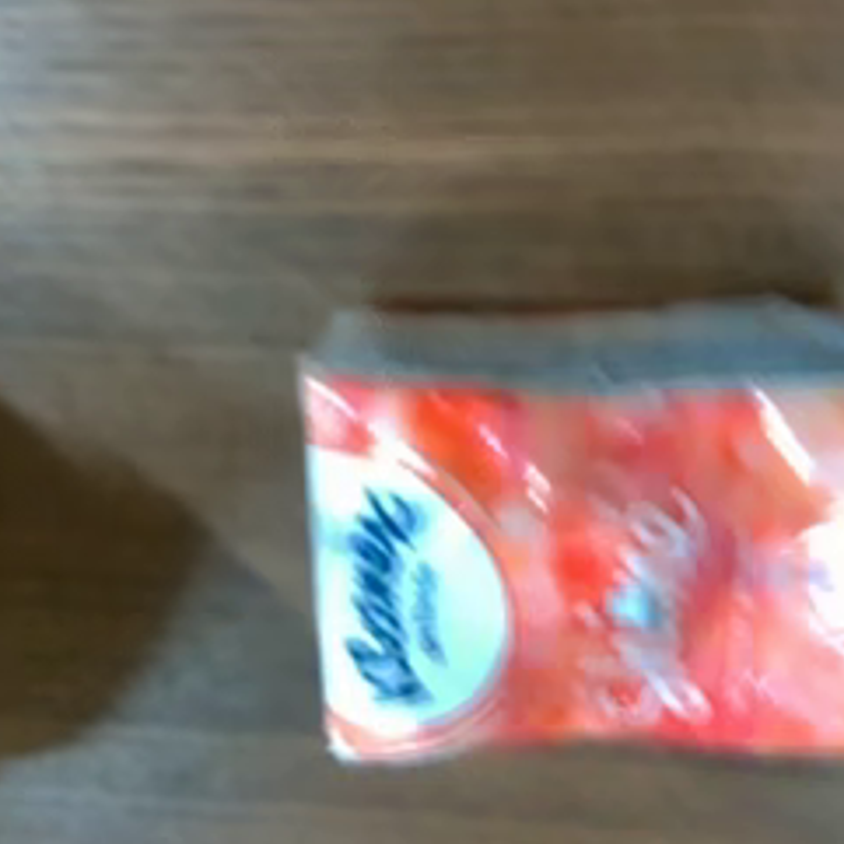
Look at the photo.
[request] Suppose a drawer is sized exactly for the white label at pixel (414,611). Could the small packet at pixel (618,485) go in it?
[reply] no
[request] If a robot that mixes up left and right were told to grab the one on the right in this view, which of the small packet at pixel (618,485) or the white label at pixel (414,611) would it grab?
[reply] the white label
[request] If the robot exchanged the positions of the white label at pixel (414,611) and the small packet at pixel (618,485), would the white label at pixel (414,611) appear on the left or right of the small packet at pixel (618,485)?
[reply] right
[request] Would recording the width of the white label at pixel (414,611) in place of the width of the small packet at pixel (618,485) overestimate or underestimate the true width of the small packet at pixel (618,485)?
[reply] underestimate
